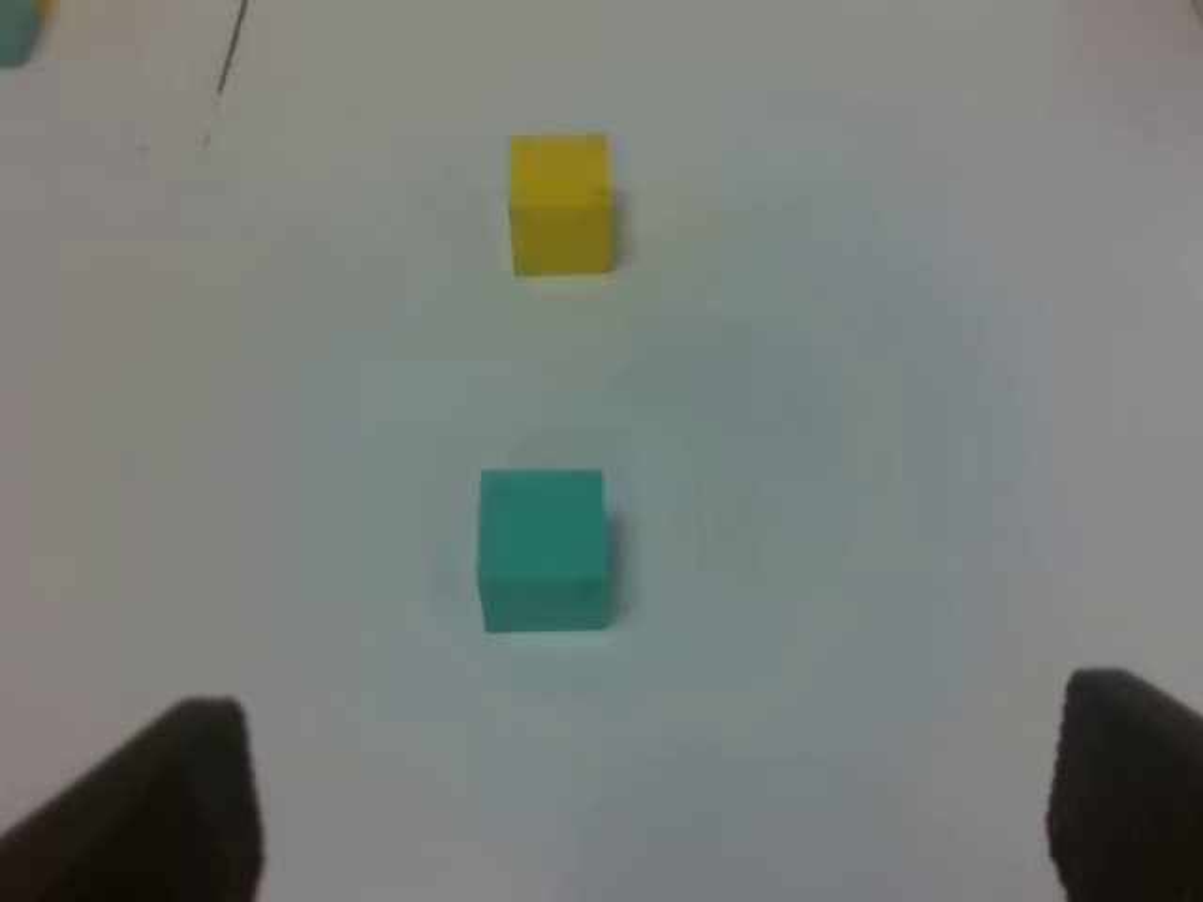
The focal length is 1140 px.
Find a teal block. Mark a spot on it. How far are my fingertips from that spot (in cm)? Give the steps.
Where the fingertips would meet: at (629, 737), depth ≈ 12.0 cm
Teal block: at (544, 547), depth ≈ 35.8 cm
Ahead = object depth - fingertip depth = 35.8 - 12.0 = 23.8 cm
Right of the fingertips ≈ -2.2 cm
Down from the fingertips ≈ 0.0 cm
Total distance = sqrt(ahead^2 + right^2 + down^2) = sqrt(23.8^2 + (-2.2)^2 + 0.0^2) = 23.9 cm
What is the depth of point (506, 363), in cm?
44.5
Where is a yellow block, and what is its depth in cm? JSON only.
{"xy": [559, 202], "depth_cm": 44.5}
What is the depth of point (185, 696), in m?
0.364
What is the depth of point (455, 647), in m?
0.375
